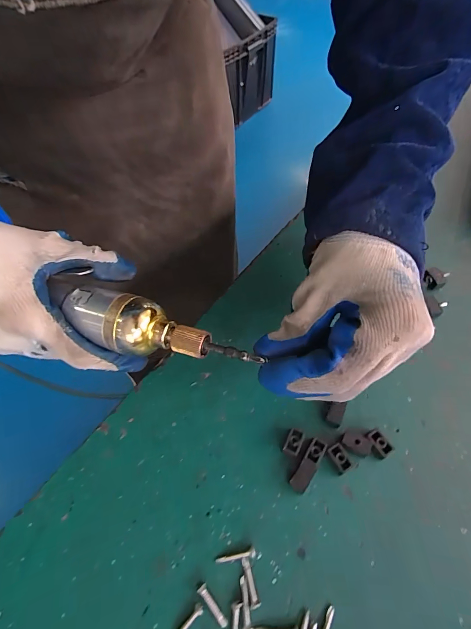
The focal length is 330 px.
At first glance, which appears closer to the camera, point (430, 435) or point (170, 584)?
point (170, 584)

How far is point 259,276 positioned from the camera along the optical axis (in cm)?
32.5

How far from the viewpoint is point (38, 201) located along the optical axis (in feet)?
1.333

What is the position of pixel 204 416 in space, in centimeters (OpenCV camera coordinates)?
(-2.4, 7.9, 25.5)

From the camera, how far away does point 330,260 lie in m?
0.188

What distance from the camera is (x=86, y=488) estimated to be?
228mm

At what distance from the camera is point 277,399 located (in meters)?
0.261

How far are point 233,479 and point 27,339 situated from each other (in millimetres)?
166

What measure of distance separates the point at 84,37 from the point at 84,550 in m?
0.313

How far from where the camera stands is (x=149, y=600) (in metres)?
0.198

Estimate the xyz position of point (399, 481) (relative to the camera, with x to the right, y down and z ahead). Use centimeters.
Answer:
(11.4, 11.6, 23.0)

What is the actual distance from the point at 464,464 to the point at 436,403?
0.145 feet

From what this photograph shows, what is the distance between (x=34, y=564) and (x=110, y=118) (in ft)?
1.212

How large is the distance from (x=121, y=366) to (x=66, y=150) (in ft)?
0.835

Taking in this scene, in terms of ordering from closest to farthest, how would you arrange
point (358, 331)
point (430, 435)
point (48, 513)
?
point (358, 331) < point (48, 513) < point (430, 435)

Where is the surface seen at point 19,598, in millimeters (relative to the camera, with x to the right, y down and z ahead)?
(-129, 170, 197)

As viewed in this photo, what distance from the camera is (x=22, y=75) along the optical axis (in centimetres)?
23.6

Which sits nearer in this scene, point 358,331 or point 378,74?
point 358,331

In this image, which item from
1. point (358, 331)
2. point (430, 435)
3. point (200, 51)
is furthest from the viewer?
point (200, 51)

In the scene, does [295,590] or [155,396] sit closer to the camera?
[295,590]

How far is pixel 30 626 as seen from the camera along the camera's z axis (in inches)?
7.52

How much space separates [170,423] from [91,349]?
0.268 feet

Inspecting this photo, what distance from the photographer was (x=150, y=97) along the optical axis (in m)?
0.328
